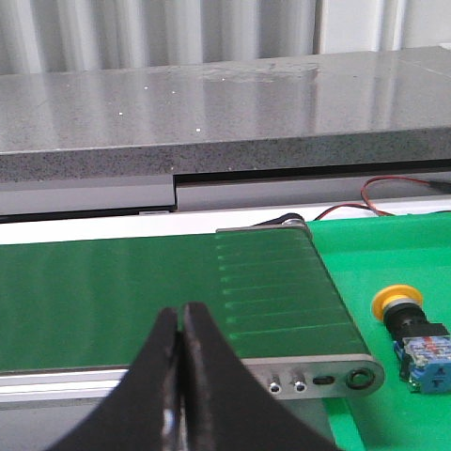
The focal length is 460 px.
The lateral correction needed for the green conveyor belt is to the left.
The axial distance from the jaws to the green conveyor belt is 19 centimetres.
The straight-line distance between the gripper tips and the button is 27 centimetres.
